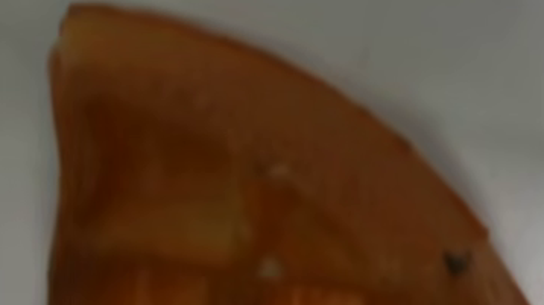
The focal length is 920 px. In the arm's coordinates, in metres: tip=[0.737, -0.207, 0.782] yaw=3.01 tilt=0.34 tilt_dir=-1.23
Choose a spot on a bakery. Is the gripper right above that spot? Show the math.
Bakery: at (280, 251)
Where the gripper would land: (345, 282)
Error right in the picture ≈ -0.008 m
Error up in the picture ≈ 0.005 m
Picture right, in the arm's axes = (cos(yaw), sin(yaw)) = (cos(3.01), sin(3.01)) = (-0.991, 0.131)
Picture up, in the arm's axes = (-sin(yaw), cos(yaw)) = (-0.131, -0.991)
Move = error right · picture right + error up · picture up = -0.008 · (-0.991, 0.131) + 0.005 · (-0.131, -0.991) = (0.007, -0.006) m
New position = tip + move = (0.737, -0.207) + (0.007, -0.006) = (0.744, -0.213) m
Distance to move = √(0.007² + (-0.006)²) = 0.009 m
Lined up (within 0.02 m)? 0.009 < 0.02, so yes
